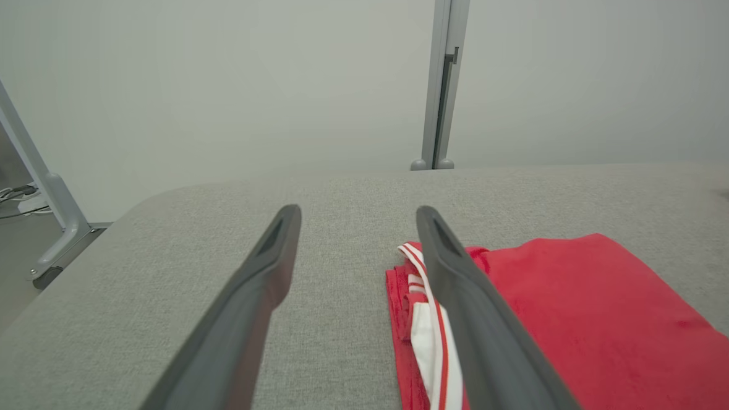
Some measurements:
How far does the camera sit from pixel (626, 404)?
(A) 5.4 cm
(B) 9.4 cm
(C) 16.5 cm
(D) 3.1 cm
C

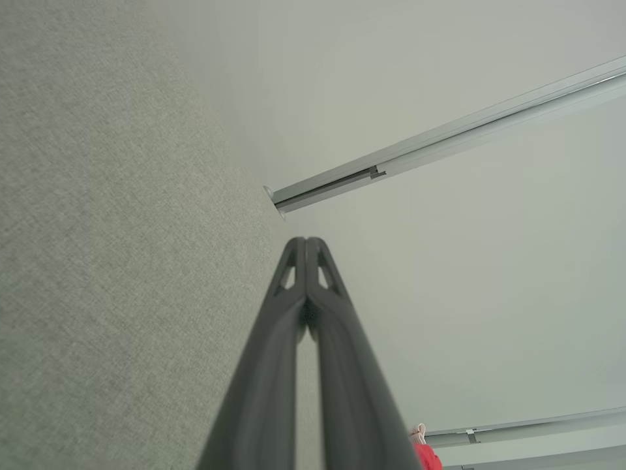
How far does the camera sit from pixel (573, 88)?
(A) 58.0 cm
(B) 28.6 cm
A

